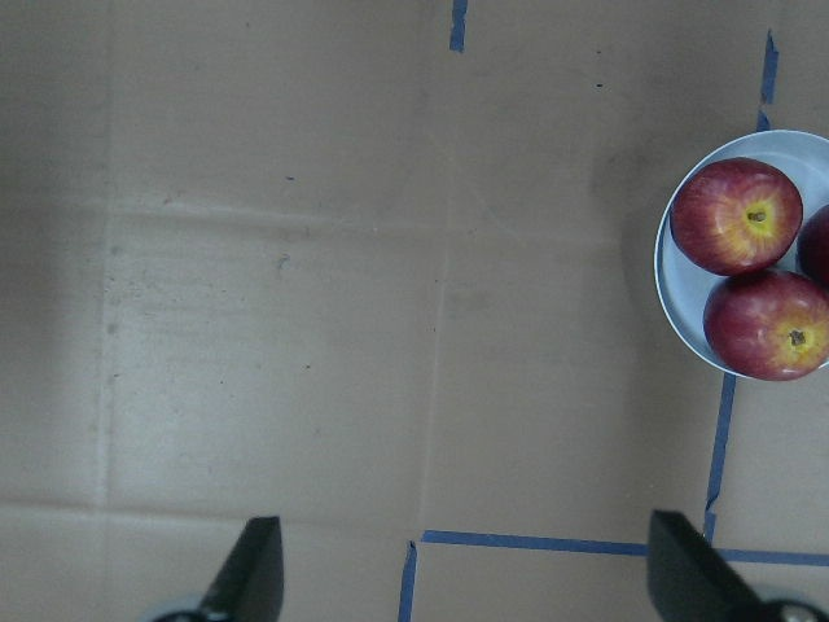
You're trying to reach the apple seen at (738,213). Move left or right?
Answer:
right
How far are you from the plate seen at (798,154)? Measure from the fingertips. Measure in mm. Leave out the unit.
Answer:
435
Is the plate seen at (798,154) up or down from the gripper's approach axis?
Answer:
up
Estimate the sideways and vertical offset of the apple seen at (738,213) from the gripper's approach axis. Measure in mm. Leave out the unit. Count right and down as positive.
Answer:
196, -95
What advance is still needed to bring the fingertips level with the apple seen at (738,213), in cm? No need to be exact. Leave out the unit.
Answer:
24
